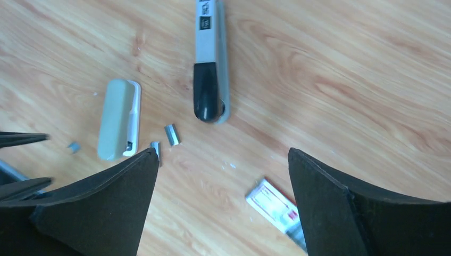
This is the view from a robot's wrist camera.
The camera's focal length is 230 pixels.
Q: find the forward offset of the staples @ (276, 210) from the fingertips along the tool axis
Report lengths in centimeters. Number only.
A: 2.3
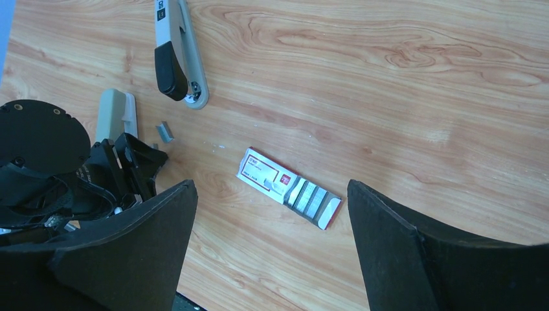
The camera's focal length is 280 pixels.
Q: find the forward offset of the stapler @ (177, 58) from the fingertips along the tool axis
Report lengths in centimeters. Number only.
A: 21.3
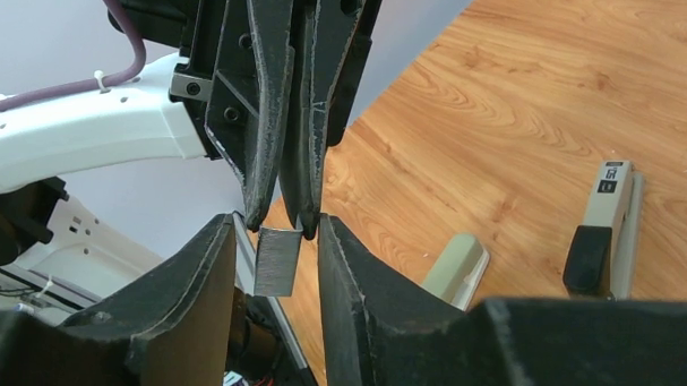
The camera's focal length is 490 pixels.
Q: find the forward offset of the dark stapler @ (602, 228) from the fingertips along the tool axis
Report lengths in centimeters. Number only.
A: 13.4
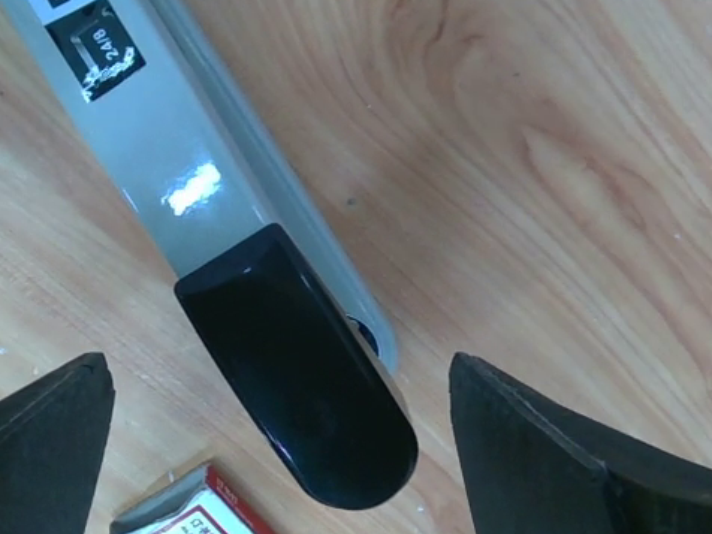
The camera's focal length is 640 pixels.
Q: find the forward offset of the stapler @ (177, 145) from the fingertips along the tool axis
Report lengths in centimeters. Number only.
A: 1.8
